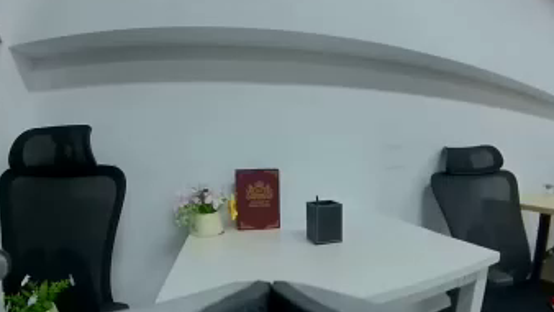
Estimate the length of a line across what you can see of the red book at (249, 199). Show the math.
Real size ≈ 16.6 cm
Opposite edges: (233, 199), (279, 199)
Apparent size = 279 - 233 = 46 px
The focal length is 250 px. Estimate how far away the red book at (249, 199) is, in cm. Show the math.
Distance = focal length * real size / apparent size = 250 * 16.6 / 46 = 90.2 cm
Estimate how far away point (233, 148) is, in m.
0.95
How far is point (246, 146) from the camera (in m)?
0.97
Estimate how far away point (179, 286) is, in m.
0.46
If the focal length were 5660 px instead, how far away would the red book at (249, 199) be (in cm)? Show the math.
Distance = focal length * real size / apparent size = 5660 * 16.6 / 46 = 2042.5 cm
